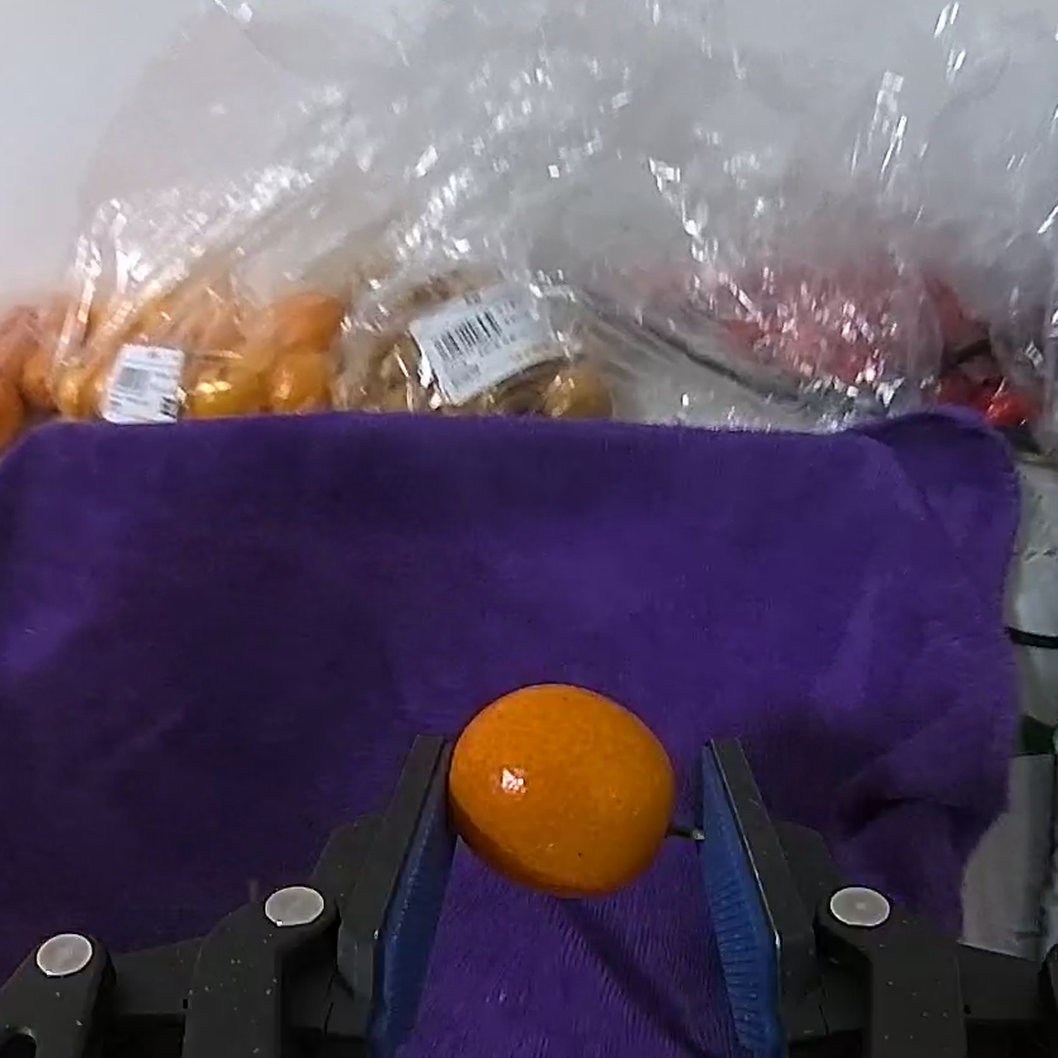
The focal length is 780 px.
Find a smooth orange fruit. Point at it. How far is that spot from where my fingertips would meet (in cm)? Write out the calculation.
Where the fingertips would meet: at (582, 774), depth: about 12.9 cm
Smooth orange fruit: at (558, 781), depth: about 10.5 cm
Ahead = object depth - fingertip depth = 10.5 - 12.9 = -2.4 cm
Right of the fingertips: about -0.4 cm
Down from the fingertips: about -0.6 cm
Straight-line distance = sqrt(ahead^2 + right^2 + down^2) = sqrt((-2.4)^2 + (-0.4)^2 + (-0.6)^2) = 2.5 cm
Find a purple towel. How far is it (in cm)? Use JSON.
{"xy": [178, 650], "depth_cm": 22.7}
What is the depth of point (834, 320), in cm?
24.4
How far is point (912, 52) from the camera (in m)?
0.166
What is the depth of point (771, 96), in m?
0.213
